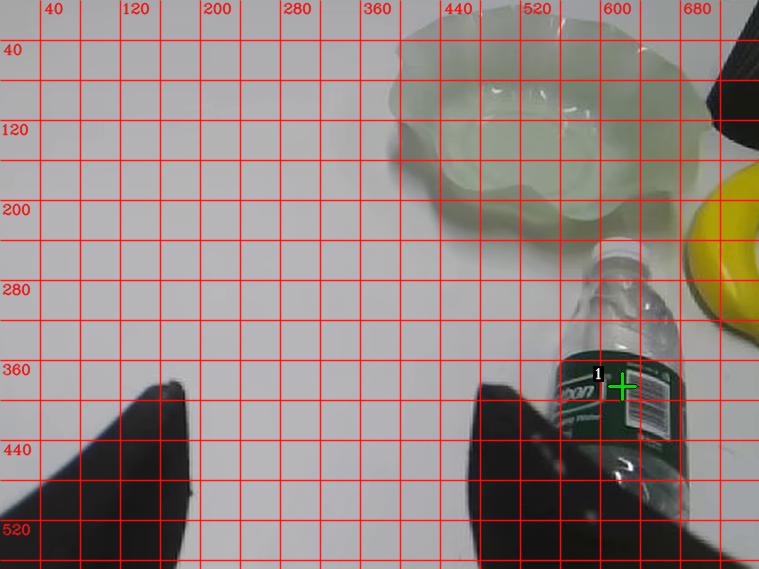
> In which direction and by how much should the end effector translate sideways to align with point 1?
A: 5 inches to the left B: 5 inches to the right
B
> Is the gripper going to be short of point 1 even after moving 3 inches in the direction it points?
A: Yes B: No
A
